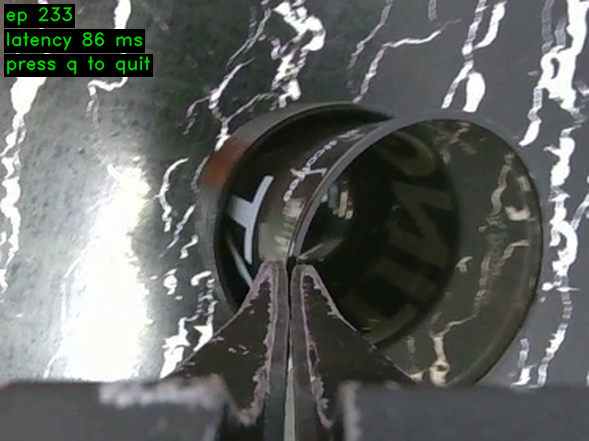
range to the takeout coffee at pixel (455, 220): 199 mm.
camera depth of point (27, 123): 312 mm.
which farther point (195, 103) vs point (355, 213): Point (195, 103).
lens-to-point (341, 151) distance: 149 mm.
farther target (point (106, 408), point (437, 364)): Point (437, 364).
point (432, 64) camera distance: 348 mm.
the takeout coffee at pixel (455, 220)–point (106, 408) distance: 177 mm.
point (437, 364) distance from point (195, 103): 202 mm.
